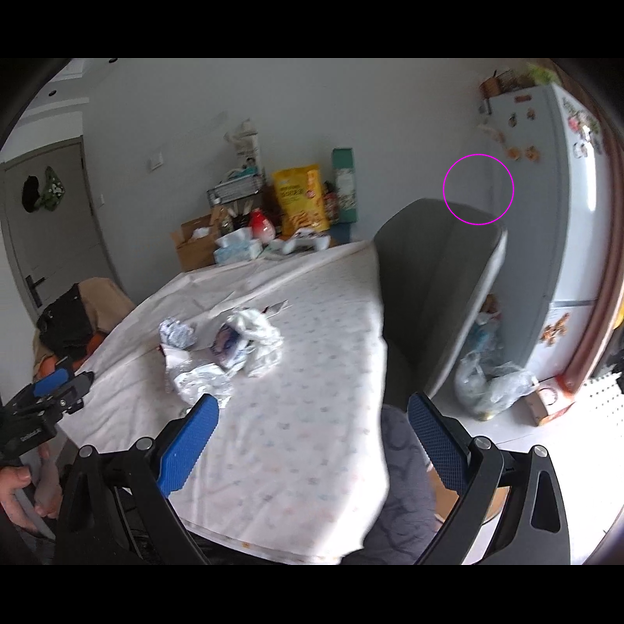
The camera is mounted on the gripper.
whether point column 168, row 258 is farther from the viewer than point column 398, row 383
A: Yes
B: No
A
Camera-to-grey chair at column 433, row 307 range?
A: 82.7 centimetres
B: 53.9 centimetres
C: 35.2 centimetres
B
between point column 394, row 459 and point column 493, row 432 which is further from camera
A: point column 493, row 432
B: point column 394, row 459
A
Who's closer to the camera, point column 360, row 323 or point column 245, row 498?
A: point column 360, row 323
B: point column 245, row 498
B
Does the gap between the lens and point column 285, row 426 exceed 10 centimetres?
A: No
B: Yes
B
